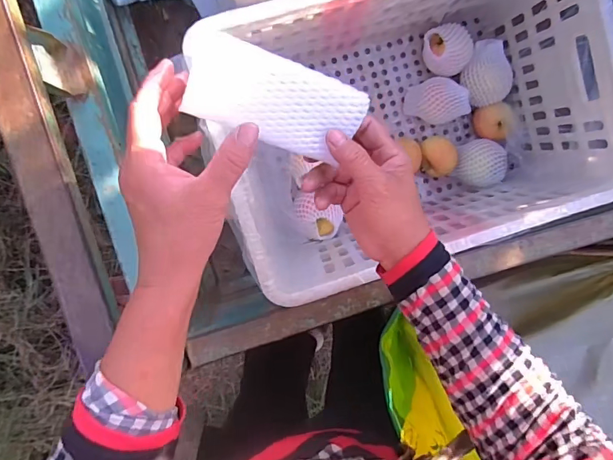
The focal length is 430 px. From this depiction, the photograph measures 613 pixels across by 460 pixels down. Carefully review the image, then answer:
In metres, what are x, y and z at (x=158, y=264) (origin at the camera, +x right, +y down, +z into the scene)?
(-0.099, 0.022, 0.304)

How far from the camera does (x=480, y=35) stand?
2.549 ft

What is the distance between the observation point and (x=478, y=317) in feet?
1.140

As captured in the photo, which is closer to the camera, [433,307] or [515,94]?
[433,307]

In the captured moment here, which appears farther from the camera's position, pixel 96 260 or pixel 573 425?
pixel 96 260

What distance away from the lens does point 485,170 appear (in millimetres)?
754

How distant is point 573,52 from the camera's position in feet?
1.896

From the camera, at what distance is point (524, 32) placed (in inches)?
26.54

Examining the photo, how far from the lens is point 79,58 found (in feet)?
1.673

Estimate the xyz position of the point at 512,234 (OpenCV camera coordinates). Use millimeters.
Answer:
(269, 5, 541)

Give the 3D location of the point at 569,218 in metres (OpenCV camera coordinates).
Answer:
(0.354, -0.015, 0.550)

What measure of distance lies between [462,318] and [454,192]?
0.522 m

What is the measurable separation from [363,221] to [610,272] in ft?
2.367

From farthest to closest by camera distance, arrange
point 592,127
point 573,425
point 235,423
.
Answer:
point 235,423 > point 592,127 > point 573,425

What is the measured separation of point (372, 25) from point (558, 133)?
356 millimetres

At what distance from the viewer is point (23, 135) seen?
1.270 feet

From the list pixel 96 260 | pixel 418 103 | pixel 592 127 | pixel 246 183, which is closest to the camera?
pixel 96 260

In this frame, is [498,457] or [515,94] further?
[515,94]

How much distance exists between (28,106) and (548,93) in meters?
0.708

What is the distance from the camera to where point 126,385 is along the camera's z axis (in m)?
0.310

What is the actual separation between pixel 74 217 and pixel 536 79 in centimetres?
70.3

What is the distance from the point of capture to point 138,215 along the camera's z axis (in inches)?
11.87

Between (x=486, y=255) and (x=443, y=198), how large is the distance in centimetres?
24.9
